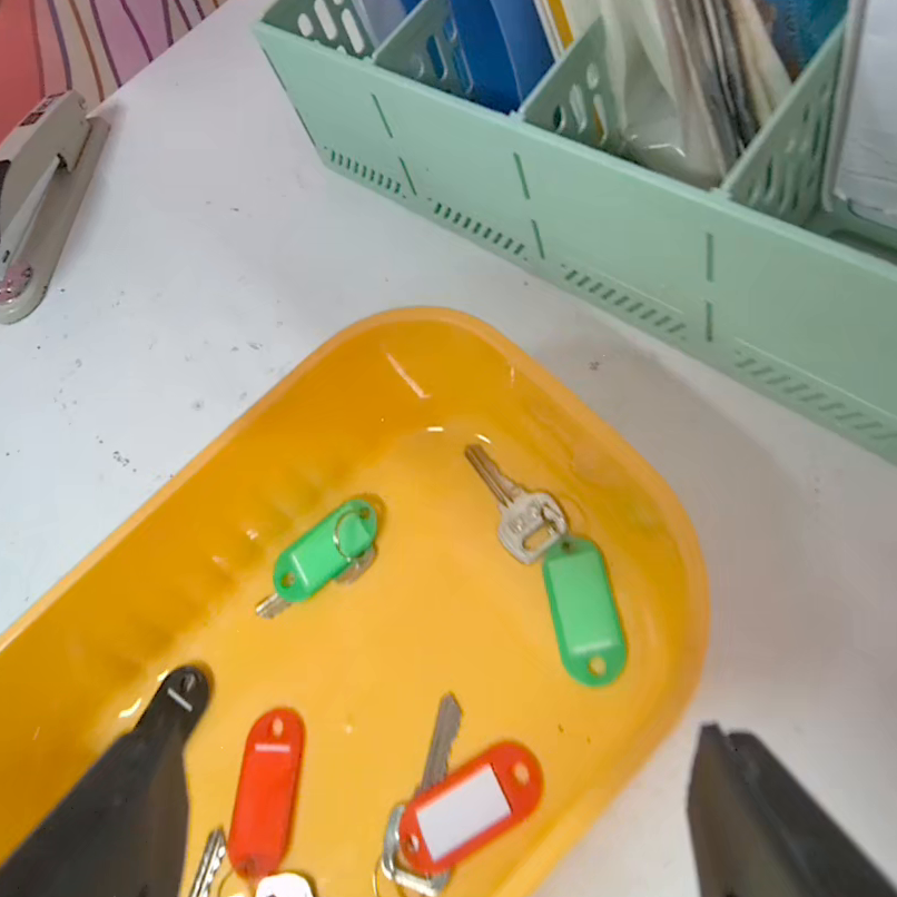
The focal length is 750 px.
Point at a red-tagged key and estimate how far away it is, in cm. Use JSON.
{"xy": [490, 795], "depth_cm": 24.3}
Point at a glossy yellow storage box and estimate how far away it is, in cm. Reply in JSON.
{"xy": [415, 387], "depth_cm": 31.8}
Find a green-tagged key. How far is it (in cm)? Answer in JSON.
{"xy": [579, 587], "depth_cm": 26.8}
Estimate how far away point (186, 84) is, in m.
0.522
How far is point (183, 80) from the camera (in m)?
0.525
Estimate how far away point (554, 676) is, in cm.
25.9
